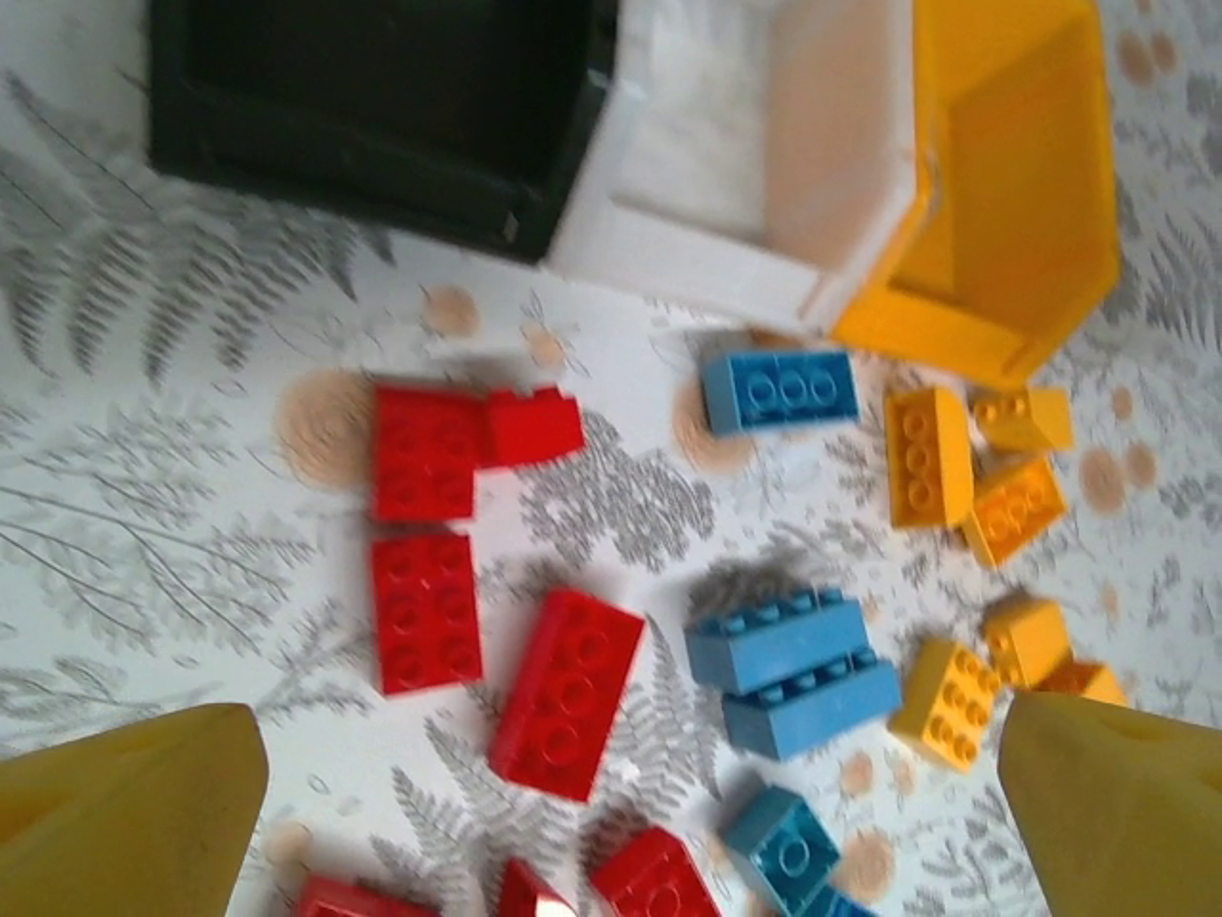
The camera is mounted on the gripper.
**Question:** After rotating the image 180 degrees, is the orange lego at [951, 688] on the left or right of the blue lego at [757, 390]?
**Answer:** left

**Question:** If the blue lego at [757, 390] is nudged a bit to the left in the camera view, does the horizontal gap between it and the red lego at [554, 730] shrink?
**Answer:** yes

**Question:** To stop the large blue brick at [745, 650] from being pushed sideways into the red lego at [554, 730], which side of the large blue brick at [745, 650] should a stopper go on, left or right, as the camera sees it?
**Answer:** left

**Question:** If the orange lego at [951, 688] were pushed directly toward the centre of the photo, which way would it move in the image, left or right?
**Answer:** left

